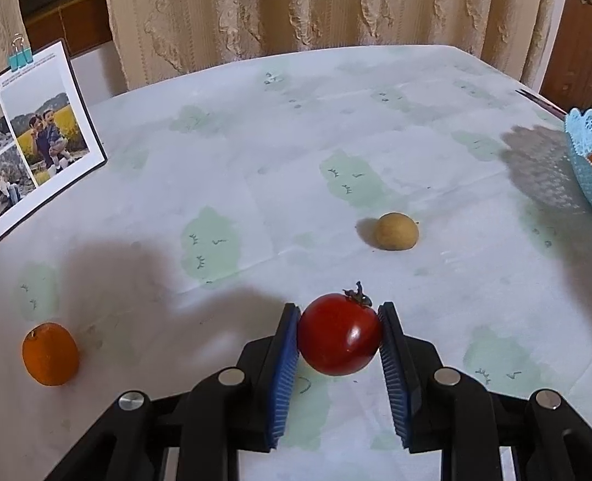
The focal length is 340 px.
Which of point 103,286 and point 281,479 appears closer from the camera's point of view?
point 281,479

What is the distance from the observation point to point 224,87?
1.253 feet

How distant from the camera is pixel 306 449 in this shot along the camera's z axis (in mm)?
142

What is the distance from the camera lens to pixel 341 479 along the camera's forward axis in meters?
0.130

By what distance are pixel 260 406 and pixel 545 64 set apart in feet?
5.408

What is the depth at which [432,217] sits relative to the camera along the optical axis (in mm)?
233

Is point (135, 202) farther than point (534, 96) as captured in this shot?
No

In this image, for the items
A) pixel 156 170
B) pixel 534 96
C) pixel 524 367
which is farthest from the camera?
pixel 534 96

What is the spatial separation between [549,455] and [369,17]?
72.3cm

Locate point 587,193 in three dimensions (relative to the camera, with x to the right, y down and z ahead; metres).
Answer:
(0.257, -0.040, 0.216)

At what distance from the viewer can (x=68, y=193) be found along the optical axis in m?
0.282

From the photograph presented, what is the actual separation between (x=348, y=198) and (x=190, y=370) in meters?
0.164

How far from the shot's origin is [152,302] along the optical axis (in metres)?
0.201

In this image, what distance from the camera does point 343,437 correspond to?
14.4cm

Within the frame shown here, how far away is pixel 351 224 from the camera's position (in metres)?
0.235

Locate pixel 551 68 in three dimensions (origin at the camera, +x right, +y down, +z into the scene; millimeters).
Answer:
(1146, -793, 1066)

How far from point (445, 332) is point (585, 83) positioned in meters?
2.157

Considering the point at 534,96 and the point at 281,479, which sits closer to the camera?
the point at 281,479

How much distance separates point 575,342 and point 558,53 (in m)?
1.607

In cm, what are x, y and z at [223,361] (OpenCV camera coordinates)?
(-4.1, 6.6, 17.5)

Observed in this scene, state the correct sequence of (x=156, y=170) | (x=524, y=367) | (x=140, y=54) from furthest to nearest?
1. (x=140, y=54)
2. (x=156, y=170)
3. (x=524, y=367)

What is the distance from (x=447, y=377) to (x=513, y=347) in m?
0.128

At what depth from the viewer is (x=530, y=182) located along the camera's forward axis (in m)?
0.255
